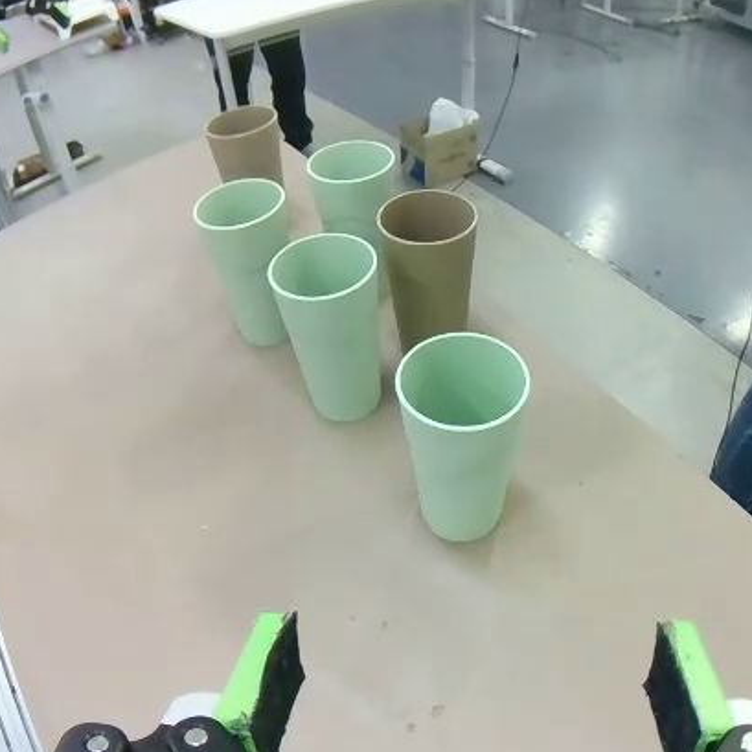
<question>Is a leftward move in the image the correct choice for getting from the green cup at pixel (462, 383) to the mint cup at pixel (250, 239)?</question>
<answer>Yes.</answer>
<question>Suppose a caption reads 'the tan-brown cup at pixel (429, 304) appears on the right side of the mint cup at pixel (250, 239)'. Is the caption in error?</question>
<answer>No.</answer>
